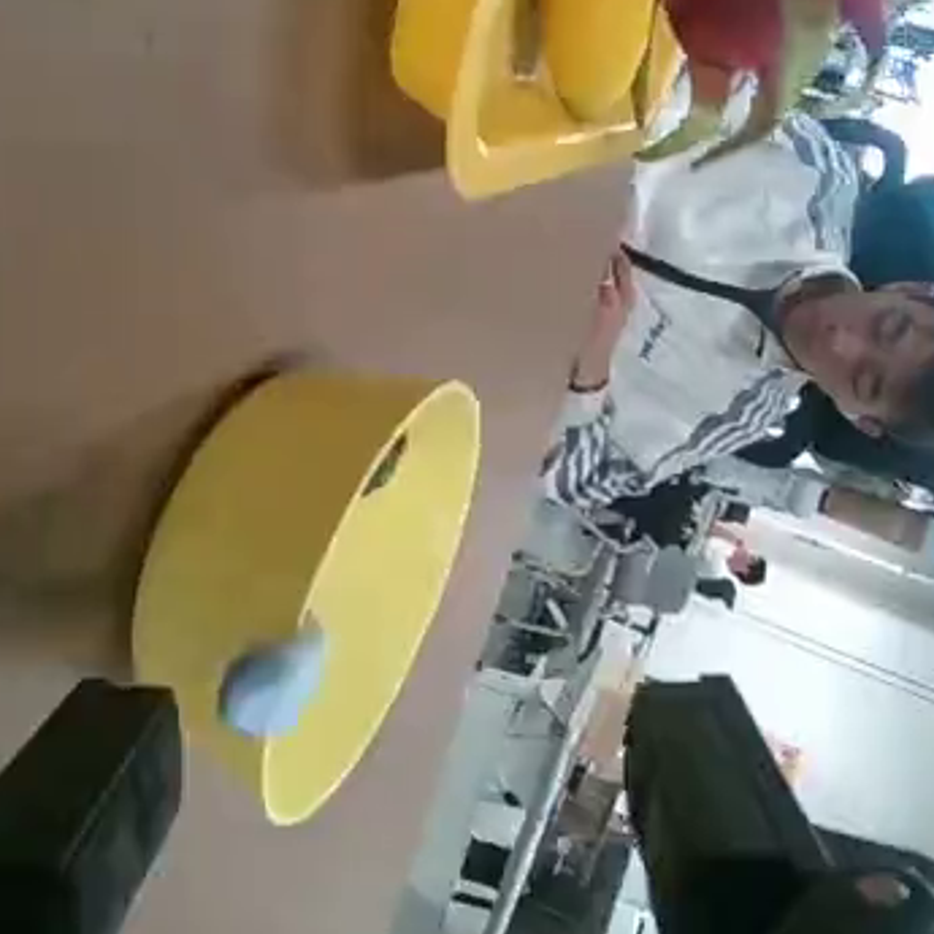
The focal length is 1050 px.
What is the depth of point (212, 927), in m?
0.391
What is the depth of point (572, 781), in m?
2.507
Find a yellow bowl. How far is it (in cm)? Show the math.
Location: (318, 507)
Edge pixels: (214, 755), (379, 378)
Apparent span = √((379 - 214)² + (755 - 378)²) = 412 px
True span ≈ 9.5 cm
Distance = focal length × true span / apparent span = 1050 × 9.5 / 412 = 24.2 cm
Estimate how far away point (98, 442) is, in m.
0.212
